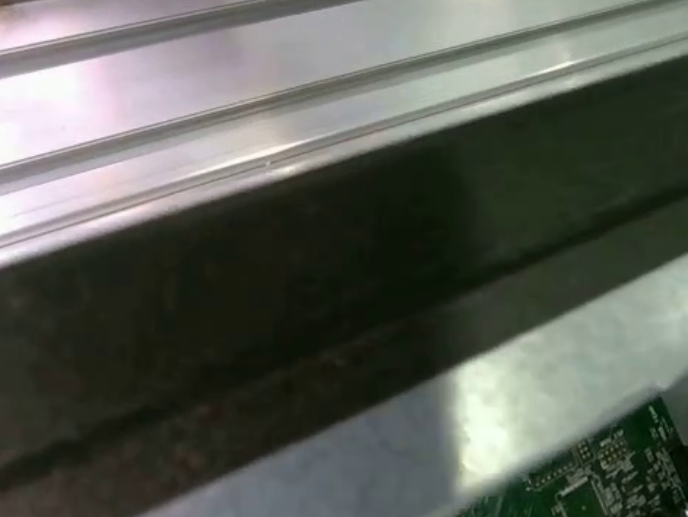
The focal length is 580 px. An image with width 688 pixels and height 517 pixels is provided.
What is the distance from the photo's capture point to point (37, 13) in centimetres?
19.6

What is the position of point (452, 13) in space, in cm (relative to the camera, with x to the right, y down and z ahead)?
(4.6, -10.5, 25.2)

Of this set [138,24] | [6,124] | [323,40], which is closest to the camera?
[6,124]

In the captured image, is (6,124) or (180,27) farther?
(180,27)

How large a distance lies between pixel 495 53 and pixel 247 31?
10.7 cm

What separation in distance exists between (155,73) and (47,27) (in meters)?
0.039

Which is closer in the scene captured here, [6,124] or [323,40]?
[6,124]

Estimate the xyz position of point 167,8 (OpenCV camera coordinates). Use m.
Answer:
(-0.066, -0.093, 0.213)

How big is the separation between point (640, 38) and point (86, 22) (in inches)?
9.70

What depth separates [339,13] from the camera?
9.26 inches

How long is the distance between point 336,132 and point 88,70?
91 mm

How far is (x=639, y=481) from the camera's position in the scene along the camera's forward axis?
0.208m

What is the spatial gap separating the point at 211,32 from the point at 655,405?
21.6cm

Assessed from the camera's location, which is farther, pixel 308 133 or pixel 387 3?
pixel 387 3

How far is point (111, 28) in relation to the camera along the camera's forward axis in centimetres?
20.4

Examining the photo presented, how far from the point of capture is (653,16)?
0.948ft

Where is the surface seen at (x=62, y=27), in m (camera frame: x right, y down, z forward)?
(-0.099, -0.081, 0.198)

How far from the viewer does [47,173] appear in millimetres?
184

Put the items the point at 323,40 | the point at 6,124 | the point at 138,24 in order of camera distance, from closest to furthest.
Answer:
1. the point at 6,124
2. the point at 138,24
3. the point at 323,40

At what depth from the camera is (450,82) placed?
0.794 ft

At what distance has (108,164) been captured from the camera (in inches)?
7.53

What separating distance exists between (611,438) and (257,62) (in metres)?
0.188

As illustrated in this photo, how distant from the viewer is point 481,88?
246 millimetres
